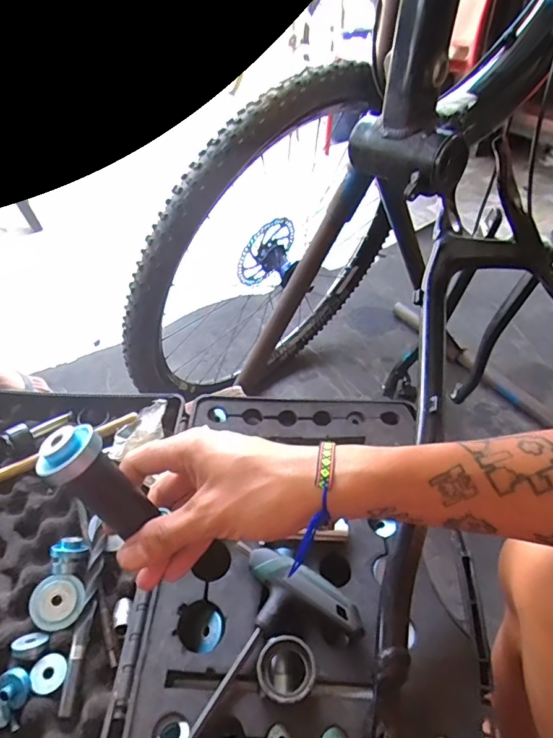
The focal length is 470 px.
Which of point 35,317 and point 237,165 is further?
point 35,317

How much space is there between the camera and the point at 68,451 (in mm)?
267

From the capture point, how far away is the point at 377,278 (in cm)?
141.1

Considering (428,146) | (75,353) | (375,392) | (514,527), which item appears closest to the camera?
(514,527)

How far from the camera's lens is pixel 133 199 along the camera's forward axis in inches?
75.75

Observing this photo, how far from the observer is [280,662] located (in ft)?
1.168

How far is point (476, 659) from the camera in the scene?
350 millimetres

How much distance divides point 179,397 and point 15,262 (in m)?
1.437

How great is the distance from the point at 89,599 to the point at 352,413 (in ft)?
0.988

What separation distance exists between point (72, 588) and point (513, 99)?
654 mm

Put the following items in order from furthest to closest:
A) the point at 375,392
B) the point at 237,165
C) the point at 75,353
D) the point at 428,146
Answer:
the point at 75,353 > the point at 375,392 > the point at 237,165 > the point at 428,146

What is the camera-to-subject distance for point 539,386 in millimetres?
1156

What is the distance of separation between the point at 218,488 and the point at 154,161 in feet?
6.727

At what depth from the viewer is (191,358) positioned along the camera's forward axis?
4.018ft

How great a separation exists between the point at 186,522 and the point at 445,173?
34.7 centimetres

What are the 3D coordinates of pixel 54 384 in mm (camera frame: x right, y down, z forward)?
(-543, 37, 1154)

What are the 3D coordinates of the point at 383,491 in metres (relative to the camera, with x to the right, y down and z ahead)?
(0.060, 0.068, 0.261)

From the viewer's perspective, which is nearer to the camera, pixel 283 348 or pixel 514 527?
pixel 514 527

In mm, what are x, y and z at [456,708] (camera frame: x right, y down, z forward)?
(125, 235, 327)

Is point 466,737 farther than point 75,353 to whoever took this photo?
No

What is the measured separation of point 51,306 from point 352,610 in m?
1.347

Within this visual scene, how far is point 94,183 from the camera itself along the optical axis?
1970 millimetres

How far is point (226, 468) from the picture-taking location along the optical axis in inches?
10.90
